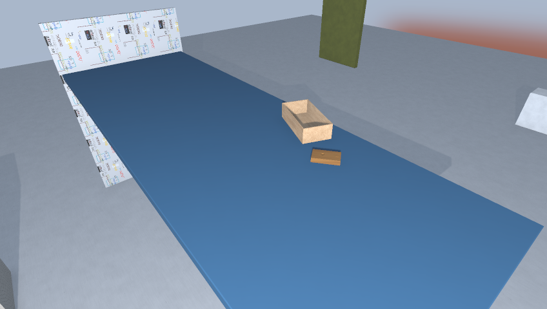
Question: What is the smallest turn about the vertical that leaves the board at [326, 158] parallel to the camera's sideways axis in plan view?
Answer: About 13°.

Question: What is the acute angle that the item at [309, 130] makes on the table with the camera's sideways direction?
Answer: About 72°.

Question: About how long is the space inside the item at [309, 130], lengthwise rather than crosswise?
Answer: About 19 centimetres.

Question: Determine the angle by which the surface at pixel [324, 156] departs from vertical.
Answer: About 88°.

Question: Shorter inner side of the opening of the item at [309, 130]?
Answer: About 9 centimetres.

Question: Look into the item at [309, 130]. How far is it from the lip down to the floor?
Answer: About 5 centimetres.

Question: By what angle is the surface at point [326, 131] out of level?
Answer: About 90°.

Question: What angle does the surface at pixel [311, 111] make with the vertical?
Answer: About 1°.

